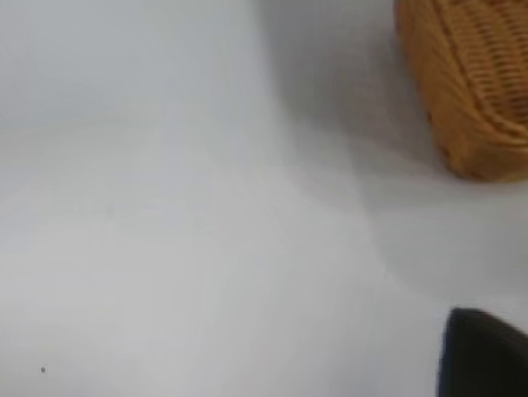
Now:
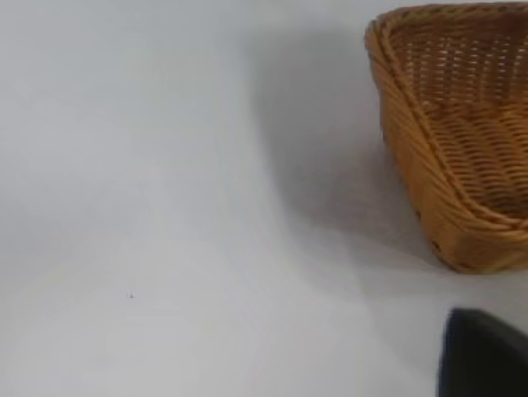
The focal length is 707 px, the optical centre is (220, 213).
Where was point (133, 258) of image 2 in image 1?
[118, 163]
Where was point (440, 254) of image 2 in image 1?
[449, 162]
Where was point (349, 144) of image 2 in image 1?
[356, 32]
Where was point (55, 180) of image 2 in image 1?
[31, 72]
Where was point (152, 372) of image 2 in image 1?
[139, 289]
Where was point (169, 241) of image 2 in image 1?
[157, 143]
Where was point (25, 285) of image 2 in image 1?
[1, 192]
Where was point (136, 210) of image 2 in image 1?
[120, 108]
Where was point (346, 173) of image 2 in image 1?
[351, 66]
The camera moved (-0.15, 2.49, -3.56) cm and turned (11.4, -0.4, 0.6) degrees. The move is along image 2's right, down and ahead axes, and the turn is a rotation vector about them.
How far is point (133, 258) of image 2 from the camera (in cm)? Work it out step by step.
In image 1: (118, 163)
Lens distortion: small
With the camera's turn undone = (118, 163) rotated by (-11.4, 0.4, -0.6) degrees = (123, 305)
Disparity in y = 305 - 258 = 47 px
Pixels from centre = 305 - 213 = 92 px
Depth = (focal length · move down - pixels from centre · move ahead) / disparity = (707 · 2.49 - 92 · (-3.56)) / 47 = (1760.43 - (-327.52)) / 47 = 2087.95 / 47 = 44.4 cm
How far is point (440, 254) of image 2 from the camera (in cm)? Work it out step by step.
In image 1: (449, 162)
Lens distortion: small
With the camera's turn undone = (449, 162) rotated by (-11.4, 0.4, -0.6) degrees = (456, 301)
Disparity in y = 301 - 254 = 47 px
Pixels from centre = 301 - 213 = 88 px
Depth = (focal length · move down - pixels from centre · move ahead) / disparity = (707 · 2.49 - 88 · (-3.56)) / 47 = (1760.43 - (-313.28)) / 47 = 2073.71 / 47 = 44.1 cm
